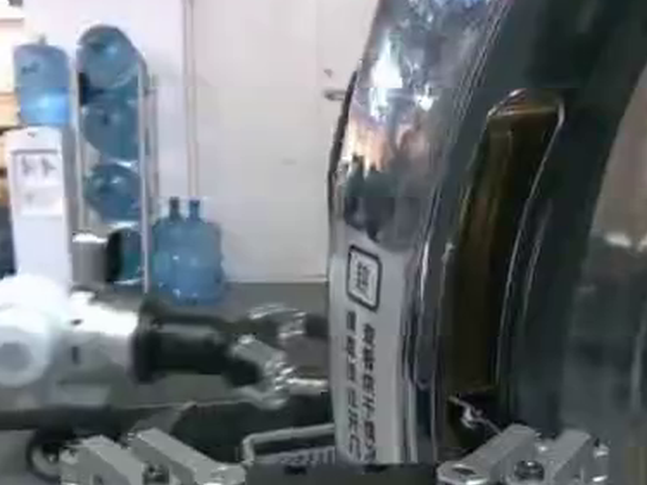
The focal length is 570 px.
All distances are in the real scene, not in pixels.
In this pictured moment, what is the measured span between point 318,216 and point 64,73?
60.65 inches

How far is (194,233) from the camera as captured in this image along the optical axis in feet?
9.118

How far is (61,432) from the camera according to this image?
109.1 cm

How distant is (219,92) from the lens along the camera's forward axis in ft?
10.416

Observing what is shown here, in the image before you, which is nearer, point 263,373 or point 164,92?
point 263,373

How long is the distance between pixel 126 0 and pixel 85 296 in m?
3.023

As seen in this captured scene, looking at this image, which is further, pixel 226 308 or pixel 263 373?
pixel 226 308

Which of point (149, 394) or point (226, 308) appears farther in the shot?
point (226, 308)

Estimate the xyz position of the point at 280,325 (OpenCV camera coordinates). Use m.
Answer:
(-0.038, 0.072, 0.485)

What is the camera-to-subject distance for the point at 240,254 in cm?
328.8

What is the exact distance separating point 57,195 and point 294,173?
1284 mm

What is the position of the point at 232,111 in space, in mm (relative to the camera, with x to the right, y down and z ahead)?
(-519, -734, 3199)

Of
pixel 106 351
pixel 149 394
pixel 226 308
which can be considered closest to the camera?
pixel 106 351

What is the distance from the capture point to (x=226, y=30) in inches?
123.77

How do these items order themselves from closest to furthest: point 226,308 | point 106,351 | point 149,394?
1. point 106,351
2. point 149,394
3. point 226,308

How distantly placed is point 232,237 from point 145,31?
1.205 m

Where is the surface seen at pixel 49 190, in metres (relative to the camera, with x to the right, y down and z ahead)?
(-1.403, -0.263, 2.820)

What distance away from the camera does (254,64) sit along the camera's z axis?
319.0 centimetres

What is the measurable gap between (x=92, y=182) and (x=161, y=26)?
0.931 m

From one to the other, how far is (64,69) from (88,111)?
0.256 m

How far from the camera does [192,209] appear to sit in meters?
2.862

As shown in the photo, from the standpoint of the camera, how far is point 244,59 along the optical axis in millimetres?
3179

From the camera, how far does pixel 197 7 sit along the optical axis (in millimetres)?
3100
